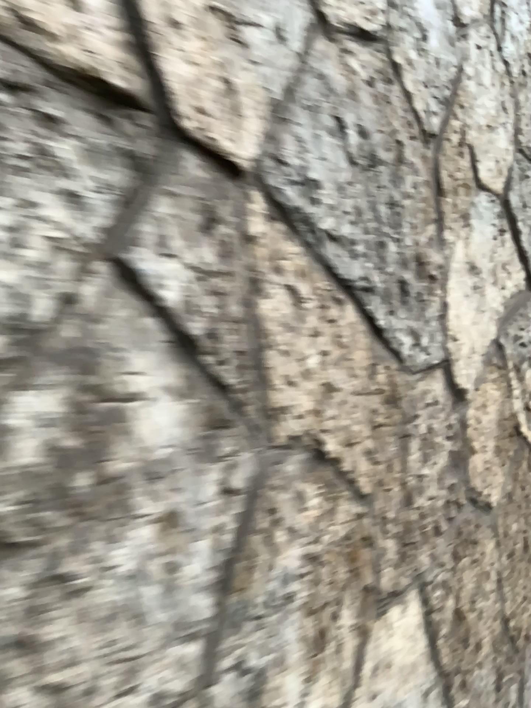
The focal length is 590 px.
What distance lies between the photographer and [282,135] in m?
0.79

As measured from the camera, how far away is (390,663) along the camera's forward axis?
96 centimetres

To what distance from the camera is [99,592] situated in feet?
1.84

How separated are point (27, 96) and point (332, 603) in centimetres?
73

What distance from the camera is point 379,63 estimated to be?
1001 mm

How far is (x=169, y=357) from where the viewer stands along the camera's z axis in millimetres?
643

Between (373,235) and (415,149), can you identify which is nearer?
(373,235)

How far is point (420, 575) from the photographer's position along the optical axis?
3.42 feet

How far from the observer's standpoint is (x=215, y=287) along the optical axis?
0.70 m

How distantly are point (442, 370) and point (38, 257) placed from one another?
2.62 ft

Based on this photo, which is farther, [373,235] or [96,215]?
[373,235]

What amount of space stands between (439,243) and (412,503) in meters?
0.49

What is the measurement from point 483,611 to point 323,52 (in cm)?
113

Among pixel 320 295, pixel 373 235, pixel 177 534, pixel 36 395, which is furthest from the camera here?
pixel 373 235

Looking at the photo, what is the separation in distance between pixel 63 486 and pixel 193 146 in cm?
40

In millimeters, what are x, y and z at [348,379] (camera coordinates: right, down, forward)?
(125, 49, 883)

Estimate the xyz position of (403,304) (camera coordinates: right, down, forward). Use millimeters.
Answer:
(239, -72, 1018)

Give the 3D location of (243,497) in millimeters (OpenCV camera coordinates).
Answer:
(-25, 181, 709)

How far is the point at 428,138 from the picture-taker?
1122 mm

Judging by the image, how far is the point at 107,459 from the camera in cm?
58

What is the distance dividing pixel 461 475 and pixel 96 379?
85 centimetres

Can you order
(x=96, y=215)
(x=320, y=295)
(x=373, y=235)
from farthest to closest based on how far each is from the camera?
(x=373, y=235), (x=320, y=295), (x=96, y=215)

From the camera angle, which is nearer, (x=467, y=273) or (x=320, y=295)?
(x=320, y=295)
